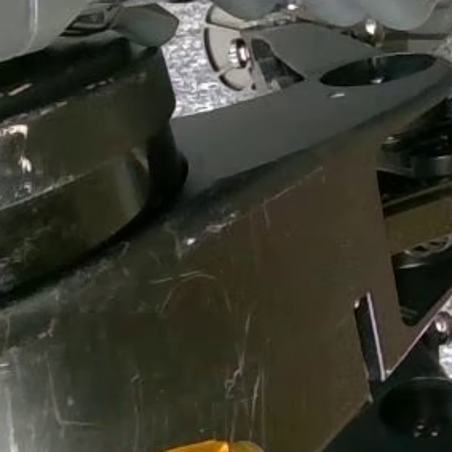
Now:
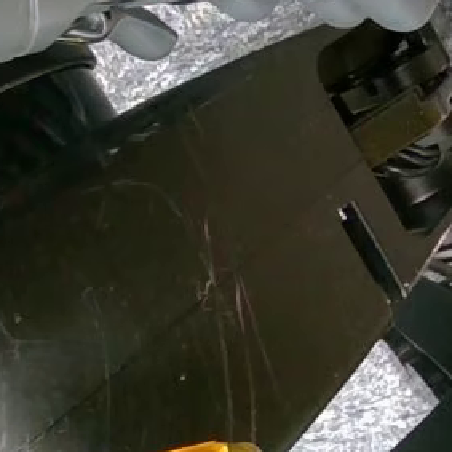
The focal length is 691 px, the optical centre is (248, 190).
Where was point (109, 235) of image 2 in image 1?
[166, 326]
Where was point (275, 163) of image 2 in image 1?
[319, 256]
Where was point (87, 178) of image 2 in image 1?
[160, 268]
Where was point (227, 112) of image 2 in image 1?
[294, 204]
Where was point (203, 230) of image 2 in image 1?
[245, 323]
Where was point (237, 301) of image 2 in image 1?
[254, 389]
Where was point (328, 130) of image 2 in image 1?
[369, 222]
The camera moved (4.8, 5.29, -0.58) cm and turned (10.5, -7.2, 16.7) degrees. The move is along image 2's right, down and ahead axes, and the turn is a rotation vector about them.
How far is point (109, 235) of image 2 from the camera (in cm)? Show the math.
Same point in image 1: (166, 326)
Lens distortion: small
Without the rotation = (166, 326) rotated by (-10.5, 7.2, -16.7) degrees = (314, 468)
Shift in y = 468 − 235 = 233 px
Pixels from centre = 468 − 190 = 278 px
Depth = (focal length × move down − pixels from centre × move ahead) / shift = (691 × 5.29 − 278 × (-0.58)) / 233 = (3655.39 − (-161.24)) / 233 = 3816.63 / 233 = 16.4 cm
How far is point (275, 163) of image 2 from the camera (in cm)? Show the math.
Same point in image 1: (319, 256)
Lens distortion: small
Without the rotation = (319, 256) rotated by (-10.5, 7.2, -16.7) degrees = (447, 351)
Shift in y = 351 − 163 = 188 px
Pixels from centre = 351 − 190 = 161 px
Depth = (focal length × move down − pixels from centre × move ahead) / shift = (691 × 5.29 − 161 × (-0.58)) / 188 = (3655.39 − (-93.38)) / 188 = 3748.77 / 188 = 19.9 cm
